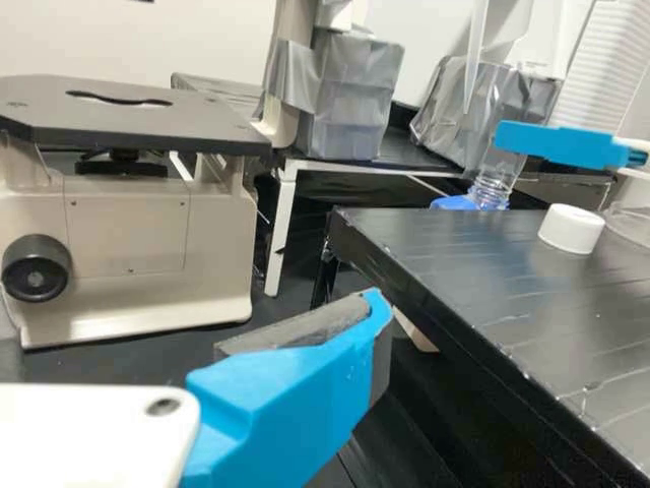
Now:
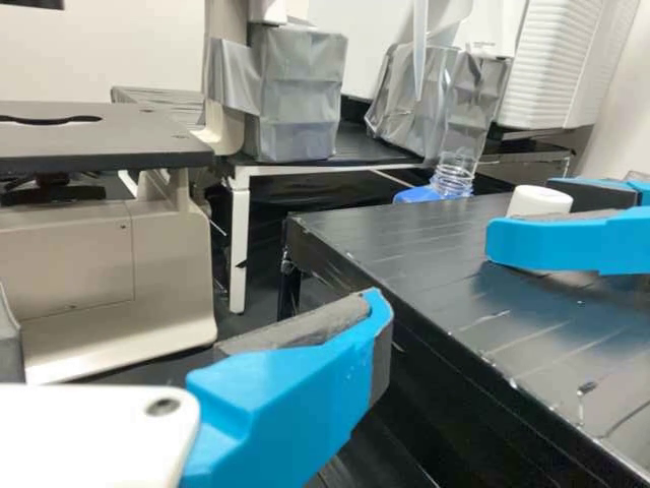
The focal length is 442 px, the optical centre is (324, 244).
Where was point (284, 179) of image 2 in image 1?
[324, 176]
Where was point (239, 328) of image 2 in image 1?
[272, 310]
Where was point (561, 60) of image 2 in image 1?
[611, 87]
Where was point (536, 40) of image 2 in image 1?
[589, 65]
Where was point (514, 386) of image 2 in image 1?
[526, 377]
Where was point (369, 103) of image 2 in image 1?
[415, 110]
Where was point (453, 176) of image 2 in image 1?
[491, 189]
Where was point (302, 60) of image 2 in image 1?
[359, 66]
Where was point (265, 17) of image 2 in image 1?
[331, 24]
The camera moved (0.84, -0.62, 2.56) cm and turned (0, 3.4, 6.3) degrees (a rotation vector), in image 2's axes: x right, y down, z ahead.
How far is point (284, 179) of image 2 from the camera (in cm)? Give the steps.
Match in image 1: (324, 176)
Lens distortion: small
Without the rotation = (324, 176) rotated by (0, -3.4, -6.3) degrees = (290, 178)
Parallax in x = 290 − 284 = 6 px, too small to triangulate
Depth by eye ≈ 88.7 cm
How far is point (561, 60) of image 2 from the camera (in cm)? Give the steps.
Match in image 1: (611, 87)
Lens distortion: small
Without the rotation = (611, 87) rotated by (0, -3.4, -6.3) degrees = (557, 64)
Parallax in x = 557 − 561 = -4 px, too small to triangulate
Depth by eye ≈ 52.5 cm
